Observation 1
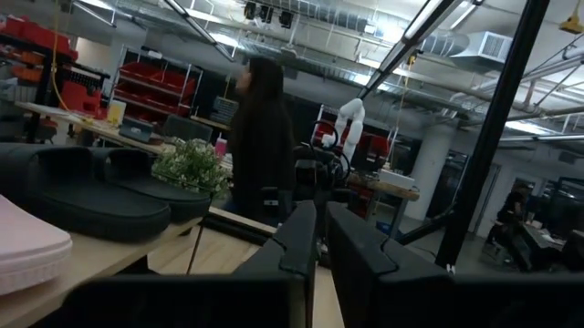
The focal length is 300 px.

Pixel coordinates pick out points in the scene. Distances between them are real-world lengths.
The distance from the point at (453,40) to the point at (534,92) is 157 cm.
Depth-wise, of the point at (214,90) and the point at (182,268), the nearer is the point at (182,268).
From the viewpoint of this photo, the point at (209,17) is 414 cm away.
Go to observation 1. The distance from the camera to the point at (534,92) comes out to 375 cm.
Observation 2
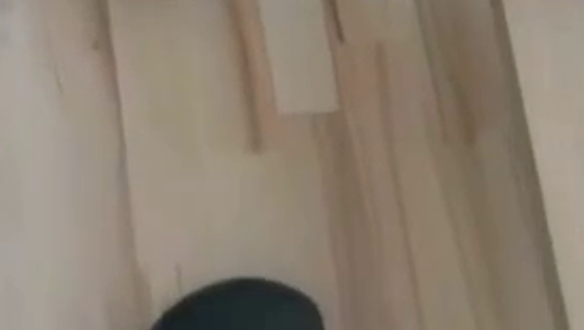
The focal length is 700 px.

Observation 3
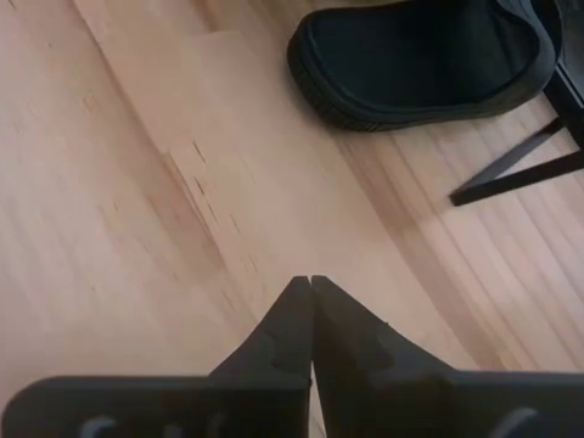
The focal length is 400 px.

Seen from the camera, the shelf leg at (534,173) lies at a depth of 25 cm.
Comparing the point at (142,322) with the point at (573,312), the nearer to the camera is the point at (142,322).
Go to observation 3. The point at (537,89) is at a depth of 31 cm.
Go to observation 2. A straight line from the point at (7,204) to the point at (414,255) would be 23 cm long.
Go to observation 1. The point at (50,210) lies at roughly 26 cm from the camera.
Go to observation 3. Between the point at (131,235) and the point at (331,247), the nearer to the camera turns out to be the point at (131,235).
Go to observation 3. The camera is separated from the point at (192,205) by 21 cm.
